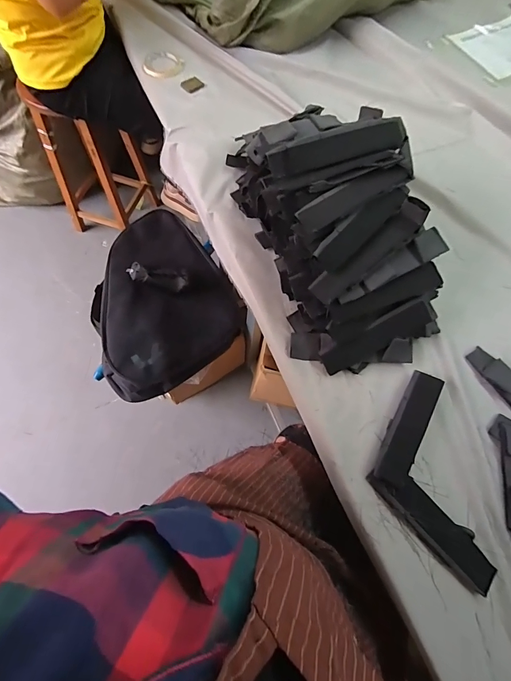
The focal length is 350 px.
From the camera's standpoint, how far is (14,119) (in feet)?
4.006

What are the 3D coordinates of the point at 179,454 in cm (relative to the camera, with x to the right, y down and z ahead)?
(-27.7, 41.4, 125.3)

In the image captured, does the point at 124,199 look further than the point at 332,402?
Yes

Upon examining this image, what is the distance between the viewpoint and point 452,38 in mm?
991

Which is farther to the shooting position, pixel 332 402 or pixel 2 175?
pixel 2 175

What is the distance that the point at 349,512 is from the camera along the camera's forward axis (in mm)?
532

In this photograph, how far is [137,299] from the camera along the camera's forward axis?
3.238ft

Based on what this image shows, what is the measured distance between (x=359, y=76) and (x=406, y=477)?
977mm

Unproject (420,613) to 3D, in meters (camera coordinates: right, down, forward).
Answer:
(0.219, 0.364, 0.467)

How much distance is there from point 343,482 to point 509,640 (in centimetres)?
27.8

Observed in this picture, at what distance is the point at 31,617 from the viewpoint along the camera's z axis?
0.502 ft

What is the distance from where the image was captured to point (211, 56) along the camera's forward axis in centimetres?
84.7

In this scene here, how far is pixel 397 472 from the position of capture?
0.508 metres

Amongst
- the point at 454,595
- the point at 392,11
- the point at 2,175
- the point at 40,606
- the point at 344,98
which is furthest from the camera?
the point at 2,175

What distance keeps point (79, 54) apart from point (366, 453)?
115.1cm

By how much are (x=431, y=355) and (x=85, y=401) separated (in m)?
1.149

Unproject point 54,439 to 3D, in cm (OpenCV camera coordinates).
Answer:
(-70.3, 34.5, 119.9)

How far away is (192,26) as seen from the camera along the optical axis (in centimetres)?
90.2

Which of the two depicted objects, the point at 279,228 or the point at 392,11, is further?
the point at 392,11

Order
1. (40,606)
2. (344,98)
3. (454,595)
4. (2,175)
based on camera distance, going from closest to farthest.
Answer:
(40,606) < (454,595) < (344,98) < (2,175)

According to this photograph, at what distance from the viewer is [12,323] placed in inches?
54.41

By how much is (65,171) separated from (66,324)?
592 mm

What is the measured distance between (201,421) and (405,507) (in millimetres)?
860
